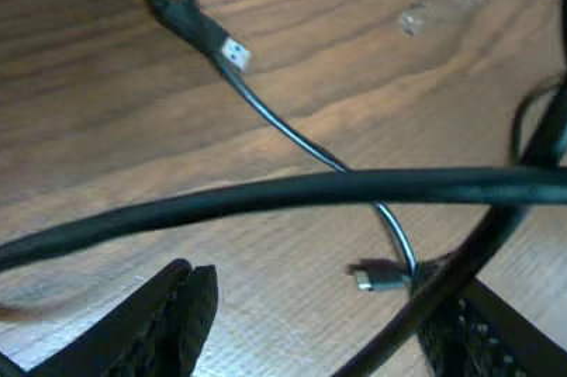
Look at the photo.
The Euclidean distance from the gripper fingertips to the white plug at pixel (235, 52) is 13.2cm.
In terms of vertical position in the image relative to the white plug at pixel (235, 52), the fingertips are further down.
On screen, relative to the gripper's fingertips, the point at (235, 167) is higher.
